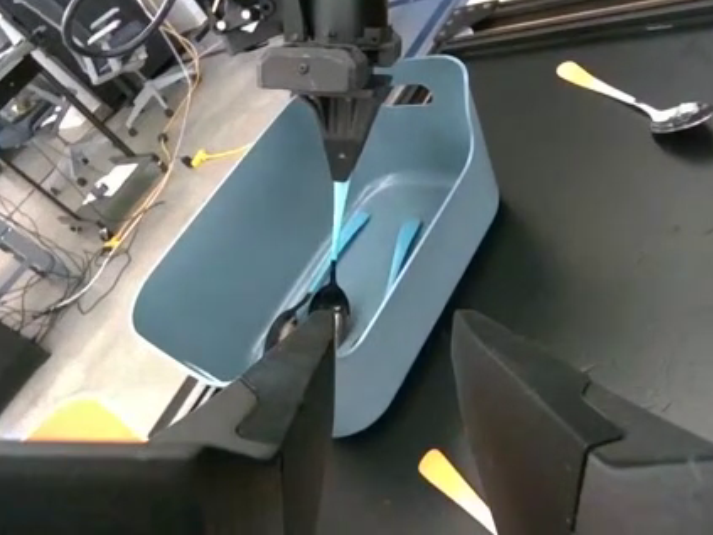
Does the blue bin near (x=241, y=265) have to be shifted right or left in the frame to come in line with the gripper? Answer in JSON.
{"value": "right"}
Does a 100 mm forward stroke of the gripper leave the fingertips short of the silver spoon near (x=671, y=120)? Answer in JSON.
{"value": true}
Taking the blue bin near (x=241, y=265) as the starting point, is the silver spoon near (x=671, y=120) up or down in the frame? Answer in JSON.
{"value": "up"}
